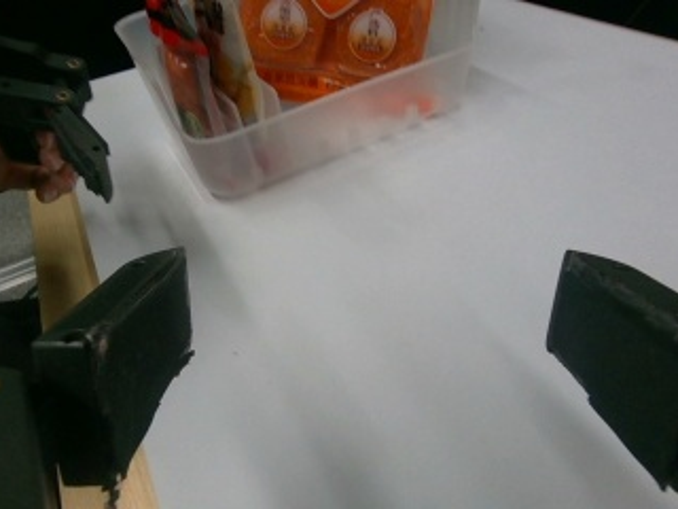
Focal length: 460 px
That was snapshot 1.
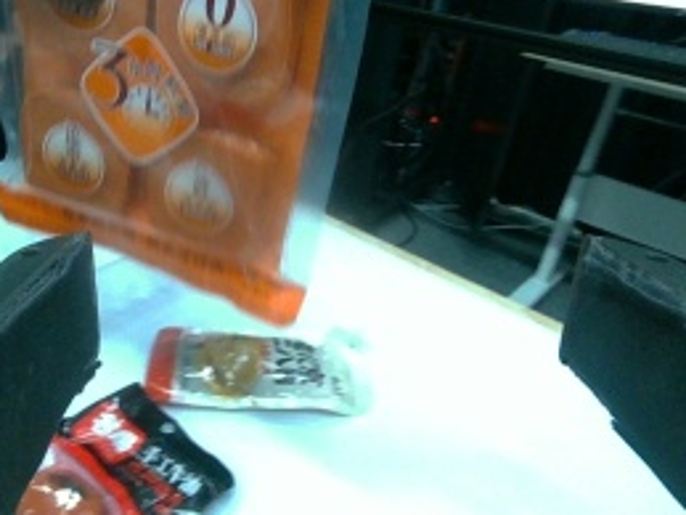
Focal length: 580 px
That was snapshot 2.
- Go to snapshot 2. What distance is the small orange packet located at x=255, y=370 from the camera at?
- Depth: 41.8 centimeters.
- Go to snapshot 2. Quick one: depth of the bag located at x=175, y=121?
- The depth is 24.5 centimeters.
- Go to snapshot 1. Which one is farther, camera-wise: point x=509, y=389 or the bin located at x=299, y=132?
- Looks like the bin located at x=299, y=132.
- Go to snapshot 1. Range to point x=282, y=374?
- Point x=282, y=374 sits about 21.0 centimeters away.
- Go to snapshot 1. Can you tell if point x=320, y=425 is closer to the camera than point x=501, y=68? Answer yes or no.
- yes
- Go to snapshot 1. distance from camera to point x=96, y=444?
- Depth: 6.1 centimeters.
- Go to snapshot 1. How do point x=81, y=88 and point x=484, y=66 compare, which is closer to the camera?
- Looks like point x=81, y=88.
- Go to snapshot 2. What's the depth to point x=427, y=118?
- It's roughly 211.1 centimeters from the lens.
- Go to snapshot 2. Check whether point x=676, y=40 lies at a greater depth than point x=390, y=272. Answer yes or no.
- yes
